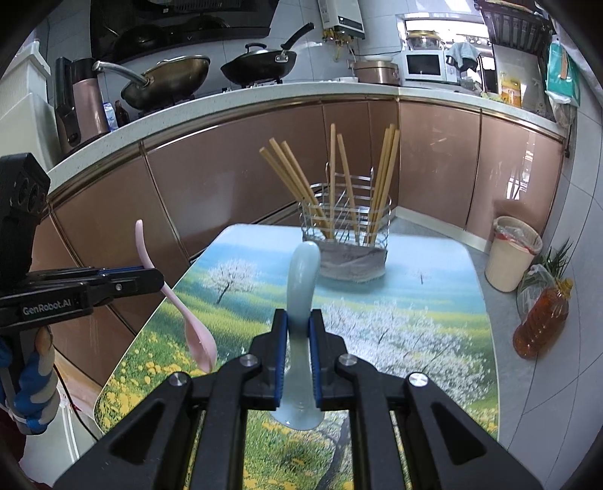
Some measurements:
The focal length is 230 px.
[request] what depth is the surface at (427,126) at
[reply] It's roughly 888 mm from the lens.
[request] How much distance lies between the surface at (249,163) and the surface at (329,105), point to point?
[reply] About 364 mm.
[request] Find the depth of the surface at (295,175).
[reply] Maybe 333 mm.
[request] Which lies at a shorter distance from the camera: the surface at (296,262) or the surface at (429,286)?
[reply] That would be the surface at (296,262).
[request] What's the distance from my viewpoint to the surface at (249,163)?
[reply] Roughly 576 mm from the viewpoint.
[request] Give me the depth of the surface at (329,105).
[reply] Maybe 665 mm.
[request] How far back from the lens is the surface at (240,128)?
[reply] That's 512 mm.
